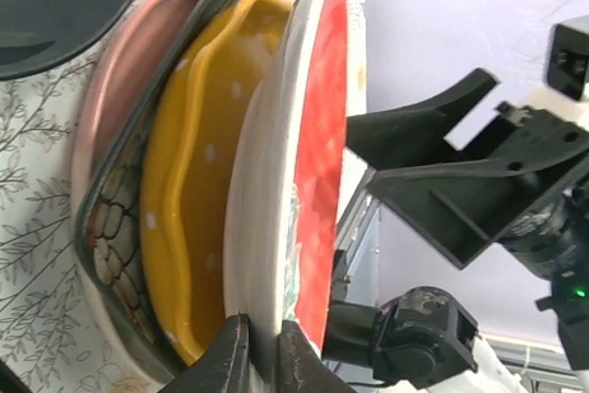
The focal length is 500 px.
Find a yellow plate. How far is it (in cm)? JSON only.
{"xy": [175, 221], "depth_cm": 16.7}
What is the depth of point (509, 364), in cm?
77.8
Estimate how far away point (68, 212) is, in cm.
19.1
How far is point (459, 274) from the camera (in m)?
0.756
